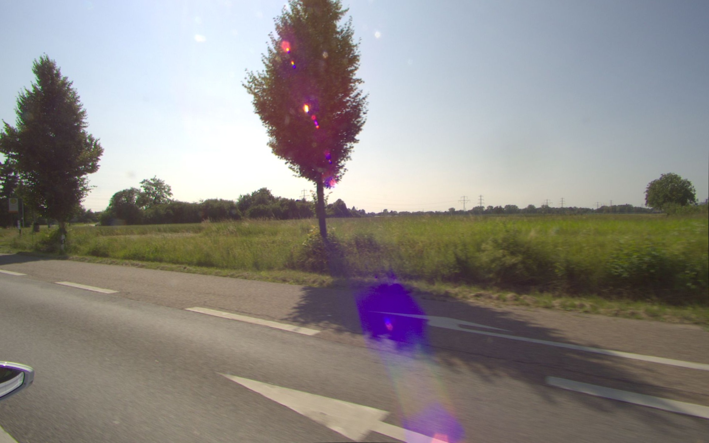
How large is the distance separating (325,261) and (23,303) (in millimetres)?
7479

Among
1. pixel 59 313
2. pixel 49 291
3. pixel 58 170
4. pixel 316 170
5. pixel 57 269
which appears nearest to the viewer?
pixel 59 313

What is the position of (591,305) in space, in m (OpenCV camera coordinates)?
(4.60, 1.44, 7.04)

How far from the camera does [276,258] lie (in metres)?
13.5

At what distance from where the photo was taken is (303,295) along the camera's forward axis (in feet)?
26.7

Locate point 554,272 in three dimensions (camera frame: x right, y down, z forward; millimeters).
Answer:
(5062, 1077, 9198)

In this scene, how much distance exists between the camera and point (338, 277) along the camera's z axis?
11.3 meters

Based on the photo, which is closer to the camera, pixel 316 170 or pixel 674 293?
pixel 674 293

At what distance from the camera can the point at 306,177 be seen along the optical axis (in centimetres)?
1298

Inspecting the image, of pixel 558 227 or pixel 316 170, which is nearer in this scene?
pixel 316 170

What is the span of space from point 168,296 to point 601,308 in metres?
8.94

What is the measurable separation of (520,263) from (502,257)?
0.47 metres

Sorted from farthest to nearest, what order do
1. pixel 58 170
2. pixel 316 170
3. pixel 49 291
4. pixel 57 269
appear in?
pixel 58 170 > pixel 57 269 > pixel 316 170 > pixel 49 291

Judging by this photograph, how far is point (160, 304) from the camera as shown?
23.5 ft

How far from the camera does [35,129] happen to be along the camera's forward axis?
21.8 meters

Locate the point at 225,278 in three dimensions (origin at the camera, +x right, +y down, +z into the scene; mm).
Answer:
(-3917, 1456, 10972)

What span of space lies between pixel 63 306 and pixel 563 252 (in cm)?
1119

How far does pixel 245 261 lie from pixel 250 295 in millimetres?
6127

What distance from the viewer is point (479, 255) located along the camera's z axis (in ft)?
32.8

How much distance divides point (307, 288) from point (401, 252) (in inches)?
141

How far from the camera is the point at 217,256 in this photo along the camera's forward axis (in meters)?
14.9

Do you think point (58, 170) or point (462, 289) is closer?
point (462, 289)

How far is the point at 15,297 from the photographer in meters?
7.87
